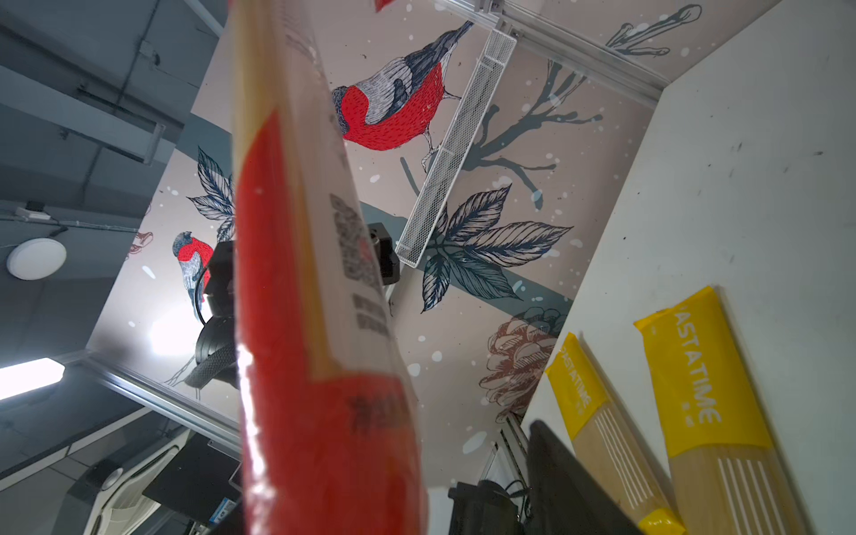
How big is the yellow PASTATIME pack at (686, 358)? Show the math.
Real size: about 13.4 cm
Edge pixels: (668, 309), (718, 443)
Size in the image = sqrt((718 - 668)^2 + (443 - 309)^2) = 143 px
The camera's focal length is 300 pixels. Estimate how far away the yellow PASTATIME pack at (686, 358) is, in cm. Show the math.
Depth = focal length * real size / size in the image = 300 * 13.4 / 143 = 28.1 cm
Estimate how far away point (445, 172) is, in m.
0.640
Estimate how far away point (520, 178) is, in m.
0.679
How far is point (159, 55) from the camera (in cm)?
233.0
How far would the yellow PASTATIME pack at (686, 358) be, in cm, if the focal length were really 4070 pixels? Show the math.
Depth = focal length * real size / size in the image = 4070 * 13.4 / 143 = 381.4 cm
